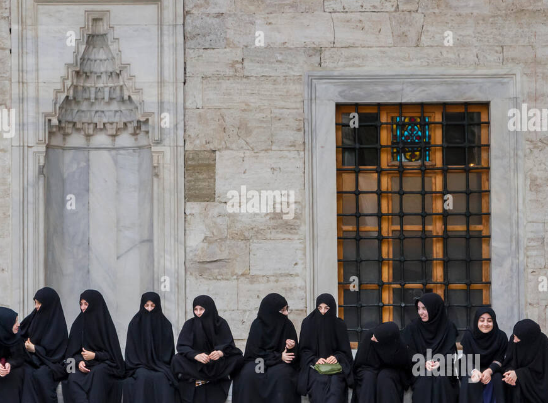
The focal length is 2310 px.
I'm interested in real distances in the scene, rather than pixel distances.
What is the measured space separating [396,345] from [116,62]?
7.25 metres

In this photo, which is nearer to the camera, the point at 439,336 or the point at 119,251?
the point at 439,336

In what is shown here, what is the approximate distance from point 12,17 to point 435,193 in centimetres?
484

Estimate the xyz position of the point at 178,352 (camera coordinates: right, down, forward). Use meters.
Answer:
(-0.77, 1.22, 18.54)

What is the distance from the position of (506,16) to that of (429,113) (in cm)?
135

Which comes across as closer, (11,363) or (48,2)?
(11,363)

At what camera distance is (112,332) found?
61.3ft

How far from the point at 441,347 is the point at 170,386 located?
2.17 meters

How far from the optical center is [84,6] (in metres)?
24.3

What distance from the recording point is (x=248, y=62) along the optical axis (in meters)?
24.2

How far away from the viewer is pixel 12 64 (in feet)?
79.0

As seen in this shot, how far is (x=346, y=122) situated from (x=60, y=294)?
11.7ft

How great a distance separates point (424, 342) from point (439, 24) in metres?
6.47

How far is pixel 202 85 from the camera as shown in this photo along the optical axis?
2414 centimetres

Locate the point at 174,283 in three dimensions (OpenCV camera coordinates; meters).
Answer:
(-1.03, 0.85, 23.86)

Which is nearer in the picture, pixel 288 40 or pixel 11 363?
pixel 11 363

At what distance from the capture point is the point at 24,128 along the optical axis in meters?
24.1

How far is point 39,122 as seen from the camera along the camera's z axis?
24.0 m

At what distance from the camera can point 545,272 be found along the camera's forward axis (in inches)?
940

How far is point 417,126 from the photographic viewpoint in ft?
80.9

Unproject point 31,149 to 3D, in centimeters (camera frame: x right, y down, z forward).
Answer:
(-253, -54, 2404)
